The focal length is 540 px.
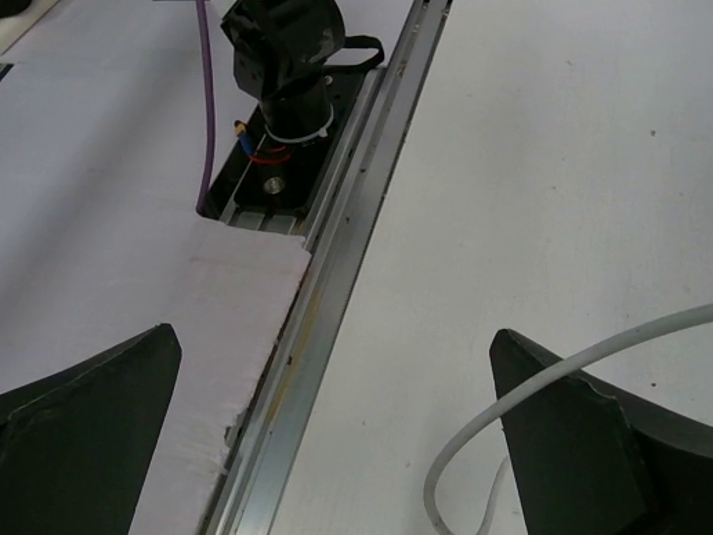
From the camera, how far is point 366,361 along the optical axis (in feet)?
1.215

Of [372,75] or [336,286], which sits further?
[372,75]

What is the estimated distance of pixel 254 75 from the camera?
435mm

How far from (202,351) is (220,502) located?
109mm

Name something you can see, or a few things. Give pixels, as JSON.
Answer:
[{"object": "thin white cord", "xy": [578, 362]}]

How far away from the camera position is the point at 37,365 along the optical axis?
16.19 inches

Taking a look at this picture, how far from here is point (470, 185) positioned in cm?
45.3

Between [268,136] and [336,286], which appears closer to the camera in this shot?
[336,286]

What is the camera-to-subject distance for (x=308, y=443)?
0.343 metres

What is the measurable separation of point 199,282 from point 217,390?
0.100 m

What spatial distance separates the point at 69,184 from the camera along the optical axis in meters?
0.543

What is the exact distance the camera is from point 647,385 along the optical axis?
0.329m

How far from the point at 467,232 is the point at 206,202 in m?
0.236

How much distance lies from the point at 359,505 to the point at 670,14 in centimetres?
56.0

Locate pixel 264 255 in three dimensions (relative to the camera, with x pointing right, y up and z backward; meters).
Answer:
(-0.075, 0.010, -0.442)

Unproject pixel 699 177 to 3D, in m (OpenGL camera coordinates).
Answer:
(0.268, 0.070, -0.419)

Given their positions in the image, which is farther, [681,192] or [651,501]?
[681,192]

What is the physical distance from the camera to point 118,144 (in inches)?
22.44
